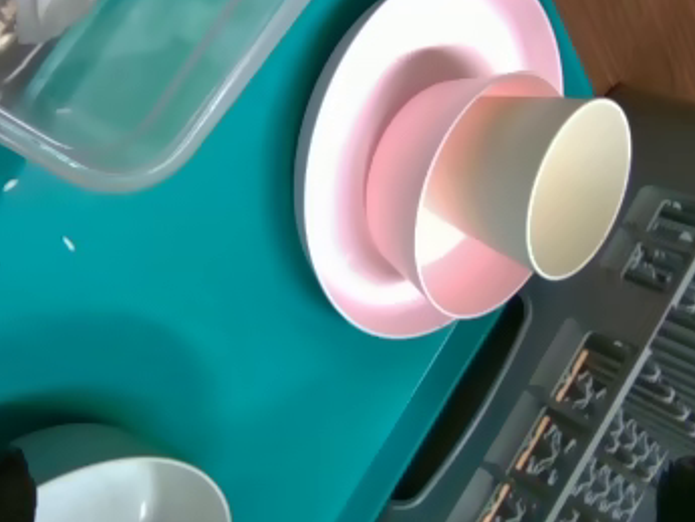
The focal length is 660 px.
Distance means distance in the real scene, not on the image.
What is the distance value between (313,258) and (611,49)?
0.269 m

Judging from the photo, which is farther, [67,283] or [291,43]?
[291,43]

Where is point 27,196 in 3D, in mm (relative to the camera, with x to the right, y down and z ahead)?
(-107, -22, 218)

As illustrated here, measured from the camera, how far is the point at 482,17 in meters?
0.309

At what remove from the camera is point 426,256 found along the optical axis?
1.128 feet

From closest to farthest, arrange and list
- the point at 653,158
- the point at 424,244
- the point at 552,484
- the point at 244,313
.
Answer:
the point at 244,313
the point at 424,244
the point at 552,484
the point at 653,158

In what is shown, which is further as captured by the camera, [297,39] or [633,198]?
[633,198]

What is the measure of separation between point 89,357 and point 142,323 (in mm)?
24

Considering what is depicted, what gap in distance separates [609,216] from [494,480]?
179mm

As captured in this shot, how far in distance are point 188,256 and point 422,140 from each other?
11.0 cm

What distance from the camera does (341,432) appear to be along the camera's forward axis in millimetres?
374

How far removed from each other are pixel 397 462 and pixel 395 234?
0.176 meters

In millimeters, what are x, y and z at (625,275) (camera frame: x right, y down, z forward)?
(166, 8, 389)

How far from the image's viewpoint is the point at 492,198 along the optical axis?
10.61 inches

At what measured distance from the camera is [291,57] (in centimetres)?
26.8

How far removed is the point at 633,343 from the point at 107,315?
0.930ft

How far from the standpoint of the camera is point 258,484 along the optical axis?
34.3 cm

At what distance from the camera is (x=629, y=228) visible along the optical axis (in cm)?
39.5

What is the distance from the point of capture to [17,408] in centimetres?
24.2

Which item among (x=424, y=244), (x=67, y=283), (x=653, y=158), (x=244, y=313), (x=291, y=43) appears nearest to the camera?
(x=67, y=283)

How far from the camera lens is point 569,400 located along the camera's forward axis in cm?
38.4

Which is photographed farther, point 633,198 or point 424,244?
point 633,198

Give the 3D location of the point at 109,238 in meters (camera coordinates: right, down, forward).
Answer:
(-0.089, -0.008, 0.244)
